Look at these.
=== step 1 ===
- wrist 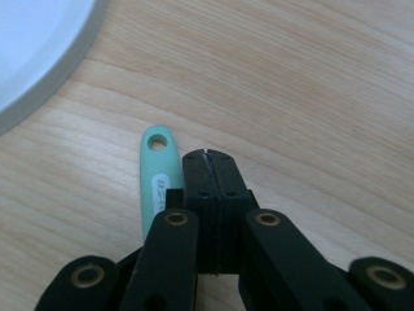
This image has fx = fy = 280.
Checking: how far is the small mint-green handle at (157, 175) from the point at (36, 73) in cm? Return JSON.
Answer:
{"value_cm": 7.7}
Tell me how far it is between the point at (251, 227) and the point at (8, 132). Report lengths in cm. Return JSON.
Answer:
{"value_cm": 11.4}
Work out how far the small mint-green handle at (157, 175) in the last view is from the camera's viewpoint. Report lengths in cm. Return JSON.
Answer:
{"value_cm": 9.1}
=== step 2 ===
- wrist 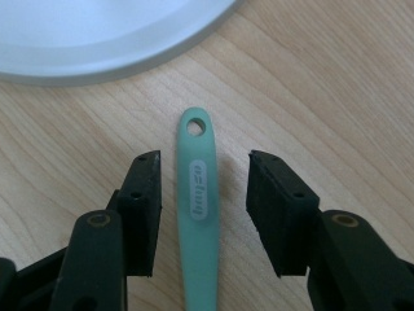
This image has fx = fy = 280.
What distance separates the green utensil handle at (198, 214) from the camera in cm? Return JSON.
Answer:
{"value_cm": 11.9}
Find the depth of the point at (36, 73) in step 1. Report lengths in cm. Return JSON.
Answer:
{"value_cm": 11.7}
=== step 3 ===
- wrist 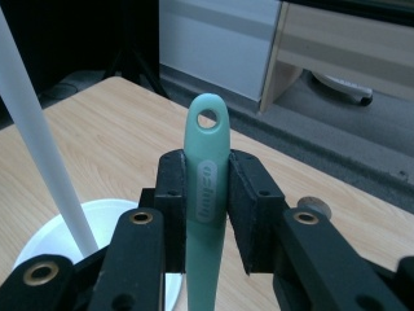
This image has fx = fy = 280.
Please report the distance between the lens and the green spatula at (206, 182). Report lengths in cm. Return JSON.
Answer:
{"value_cm": 10.3}
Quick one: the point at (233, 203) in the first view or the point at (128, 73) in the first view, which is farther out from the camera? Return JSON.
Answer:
{"value": "point at (128, 73) in the first view"}
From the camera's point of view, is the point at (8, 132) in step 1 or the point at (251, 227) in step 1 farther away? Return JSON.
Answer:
{"value": "point at (8, 132) in step 1"}
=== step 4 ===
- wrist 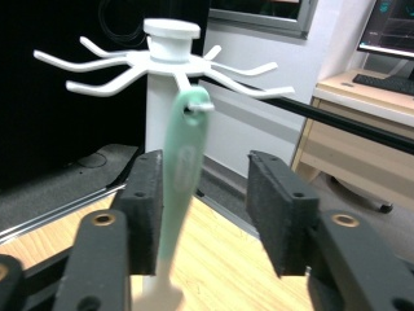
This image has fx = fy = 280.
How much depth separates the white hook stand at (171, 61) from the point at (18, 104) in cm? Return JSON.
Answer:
{"value_cm": 104.3}
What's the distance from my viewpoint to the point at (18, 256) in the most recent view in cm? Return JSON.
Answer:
{"value_cm": 48.7}
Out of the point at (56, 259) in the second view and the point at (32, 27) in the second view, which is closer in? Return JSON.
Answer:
{"value": "point at (56, 259) in the second view"}
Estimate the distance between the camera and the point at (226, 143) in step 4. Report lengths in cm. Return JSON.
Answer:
{"value_cm": 177.6}
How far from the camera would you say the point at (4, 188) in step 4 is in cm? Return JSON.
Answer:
{"value_cm": 129.0}
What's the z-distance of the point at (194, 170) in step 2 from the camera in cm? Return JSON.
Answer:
{"value_cm": 12.0}
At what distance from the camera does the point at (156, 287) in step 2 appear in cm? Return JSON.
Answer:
{"value_cm": 12.1}
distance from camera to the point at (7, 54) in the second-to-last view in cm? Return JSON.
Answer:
{"value_cm": 14.4}
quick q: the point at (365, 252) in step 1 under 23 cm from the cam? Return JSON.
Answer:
{"value": true}
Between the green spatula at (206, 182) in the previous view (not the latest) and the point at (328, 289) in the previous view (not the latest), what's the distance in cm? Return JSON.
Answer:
{"value_cm": 5.8}
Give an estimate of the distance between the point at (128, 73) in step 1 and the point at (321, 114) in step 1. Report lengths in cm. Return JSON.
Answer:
{"value_cm": 9.2}
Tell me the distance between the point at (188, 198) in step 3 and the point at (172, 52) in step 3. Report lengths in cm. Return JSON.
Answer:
{"value_cm": 178.6}
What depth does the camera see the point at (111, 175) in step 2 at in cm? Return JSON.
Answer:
{"value_cm": 12.0}
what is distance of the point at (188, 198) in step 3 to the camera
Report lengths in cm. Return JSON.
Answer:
{"value_cm": 10.9}
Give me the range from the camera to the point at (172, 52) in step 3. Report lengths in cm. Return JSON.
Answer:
{"value_cm": 175.4}
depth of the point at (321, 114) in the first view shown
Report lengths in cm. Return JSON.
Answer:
{"value_cm": 13.3}
